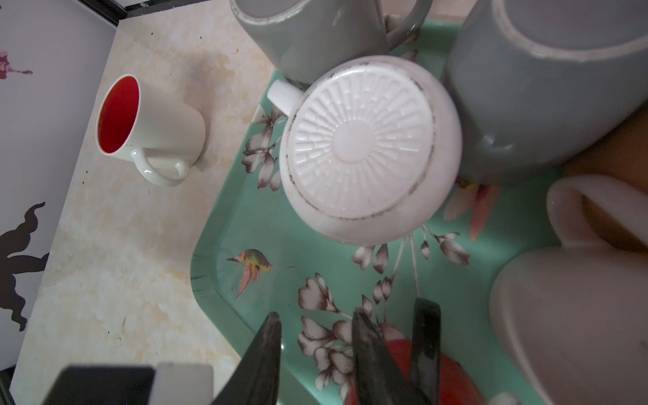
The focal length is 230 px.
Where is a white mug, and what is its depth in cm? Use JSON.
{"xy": [370, 155], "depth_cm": 10.5}
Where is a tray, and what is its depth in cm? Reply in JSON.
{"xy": [253, 220], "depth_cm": 24.1}
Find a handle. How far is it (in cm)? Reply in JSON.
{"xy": [152, 174], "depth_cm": 23.9}
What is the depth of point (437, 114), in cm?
9.7
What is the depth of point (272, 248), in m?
0.23
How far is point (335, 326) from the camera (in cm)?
18.8
